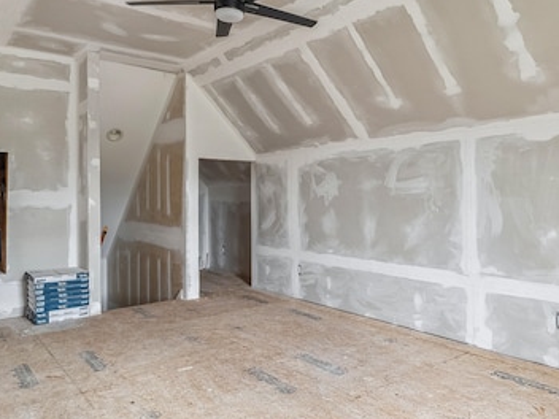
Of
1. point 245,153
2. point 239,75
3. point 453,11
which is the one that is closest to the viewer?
point 453,11

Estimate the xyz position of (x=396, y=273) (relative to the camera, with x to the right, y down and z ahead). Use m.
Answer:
(1.18, 0.64, 4.66)

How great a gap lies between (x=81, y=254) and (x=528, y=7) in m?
5.06

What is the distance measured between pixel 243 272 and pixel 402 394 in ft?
16.6

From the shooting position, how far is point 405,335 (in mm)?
4352

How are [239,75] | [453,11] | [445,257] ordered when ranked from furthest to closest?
[239,75] → [445,257] → [453,11]

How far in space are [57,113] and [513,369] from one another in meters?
5.27

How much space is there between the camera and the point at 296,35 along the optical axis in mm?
4246

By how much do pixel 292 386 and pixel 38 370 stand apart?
191 cm

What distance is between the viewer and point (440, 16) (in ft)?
10.4

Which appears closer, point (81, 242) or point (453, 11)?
point (453, 11)

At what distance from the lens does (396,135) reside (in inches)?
179

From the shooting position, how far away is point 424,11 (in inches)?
127

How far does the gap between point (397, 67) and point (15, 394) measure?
3609mm

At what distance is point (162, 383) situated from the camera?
3.47 meters

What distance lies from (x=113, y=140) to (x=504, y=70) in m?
5.21

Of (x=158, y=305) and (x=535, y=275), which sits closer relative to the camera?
(x=535, y=275)

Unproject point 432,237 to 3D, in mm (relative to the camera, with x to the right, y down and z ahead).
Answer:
(1430, 258, 4263)

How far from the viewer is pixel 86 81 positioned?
17.7 ft

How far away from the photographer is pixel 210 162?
7.92m

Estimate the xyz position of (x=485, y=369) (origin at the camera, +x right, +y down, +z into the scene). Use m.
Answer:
(1.57, 1.21, 3.46)

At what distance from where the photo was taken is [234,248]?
27.5 ft

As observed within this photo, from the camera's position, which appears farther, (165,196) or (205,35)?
(165,196)
